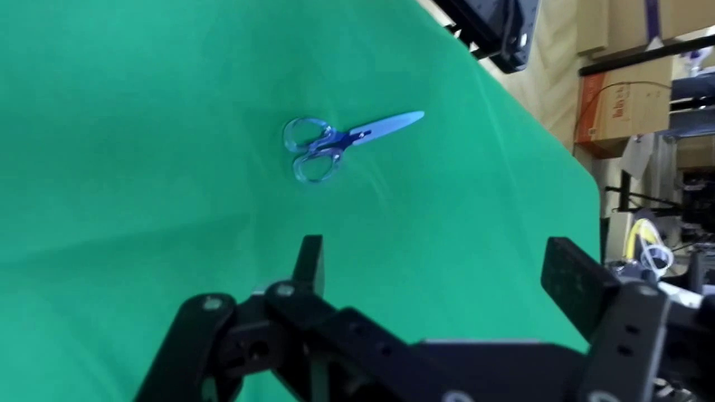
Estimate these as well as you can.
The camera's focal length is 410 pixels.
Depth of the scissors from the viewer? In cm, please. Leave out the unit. 44.0
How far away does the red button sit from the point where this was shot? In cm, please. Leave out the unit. No red button visible
